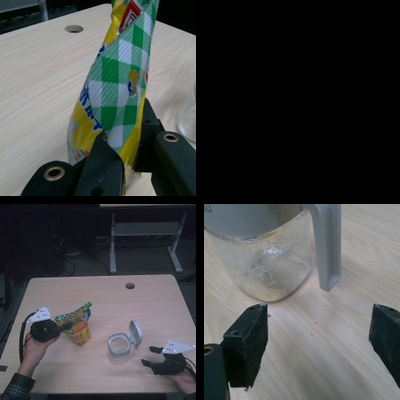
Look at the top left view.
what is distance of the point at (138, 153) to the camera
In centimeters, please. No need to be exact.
Approximately 8 centimeters
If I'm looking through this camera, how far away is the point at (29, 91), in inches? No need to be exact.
Approximately 12 inches
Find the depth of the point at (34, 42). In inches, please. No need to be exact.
Approximately 17 inches
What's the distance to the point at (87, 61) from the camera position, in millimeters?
Approximately 378 millimeters
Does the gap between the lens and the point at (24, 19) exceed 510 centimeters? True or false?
False
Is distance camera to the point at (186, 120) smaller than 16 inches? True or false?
True
